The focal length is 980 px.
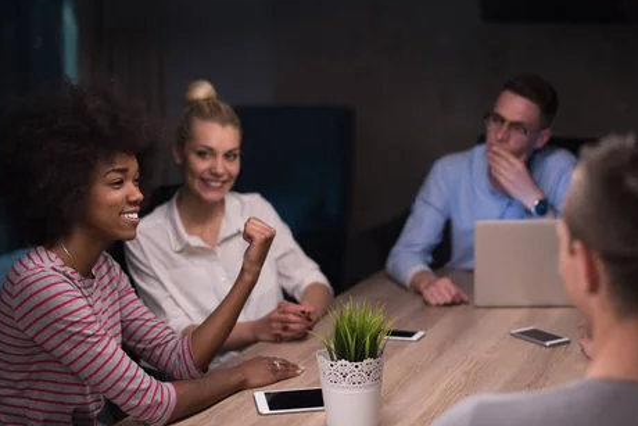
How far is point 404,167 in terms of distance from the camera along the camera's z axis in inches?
167

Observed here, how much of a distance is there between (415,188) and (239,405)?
8.13 feet

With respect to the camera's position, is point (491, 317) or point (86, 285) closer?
point (86, 285)

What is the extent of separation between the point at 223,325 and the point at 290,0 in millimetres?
2344

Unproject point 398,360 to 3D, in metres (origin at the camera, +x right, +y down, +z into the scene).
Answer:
(0.18, 0.33, 2.17)

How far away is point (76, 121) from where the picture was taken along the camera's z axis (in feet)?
6.79

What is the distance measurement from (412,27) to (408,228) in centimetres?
117

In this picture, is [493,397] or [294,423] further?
[294,423]

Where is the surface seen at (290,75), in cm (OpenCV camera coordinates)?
(-12, -60, 428)

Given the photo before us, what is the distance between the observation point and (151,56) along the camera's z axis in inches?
168

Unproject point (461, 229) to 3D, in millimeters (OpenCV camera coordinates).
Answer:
(482, 56, 3311)

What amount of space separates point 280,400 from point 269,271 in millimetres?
1019

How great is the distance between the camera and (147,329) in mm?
2209

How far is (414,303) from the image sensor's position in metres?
2.73

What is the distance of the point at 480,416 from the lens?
40.4 inches

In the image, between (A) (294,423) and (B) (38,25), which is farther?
(B) (38,25)

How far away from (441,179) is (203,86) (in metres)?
0.91

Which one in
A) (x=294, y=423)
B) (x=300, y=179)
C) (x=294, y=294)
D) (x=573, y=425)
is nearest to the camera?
(x=573, y=425)

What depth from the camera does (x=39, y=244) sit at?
206 cm

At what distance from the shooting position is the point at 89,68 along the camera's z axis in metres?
3.88

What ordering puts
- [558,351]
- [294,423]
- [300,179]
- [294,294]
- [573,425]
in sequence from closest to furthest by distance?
1. [573,425]
2. [294,423]
3. [558,351]
4. [294,294]
5. [300,179]

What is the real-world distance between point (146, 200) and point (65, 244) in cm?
82

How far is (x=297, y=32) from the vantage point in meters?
4.24
